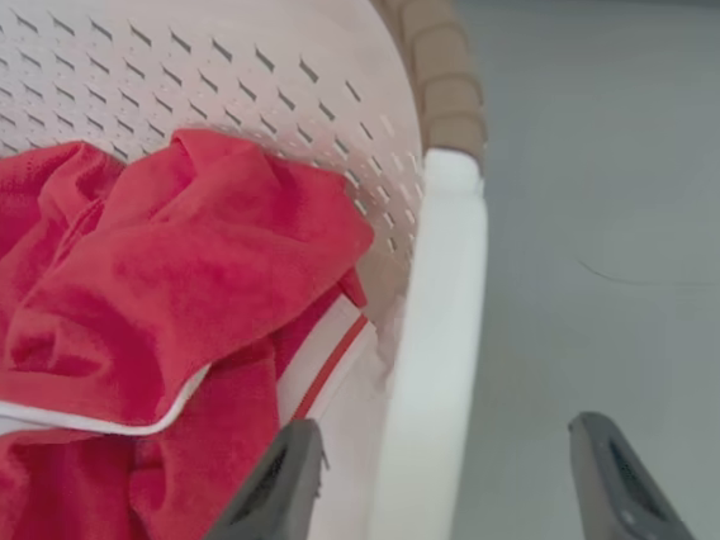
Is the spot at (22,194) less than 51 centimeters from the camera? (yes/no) Yes
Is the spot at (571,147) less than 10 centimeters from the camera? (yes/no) No
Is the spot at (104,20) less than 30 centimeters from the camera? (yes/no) Yes
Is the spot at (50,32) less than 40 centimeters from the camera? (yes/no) Yes
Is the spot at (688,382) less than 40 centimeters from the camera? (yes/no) Yes
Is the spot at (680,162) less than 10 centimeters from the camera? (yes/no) No
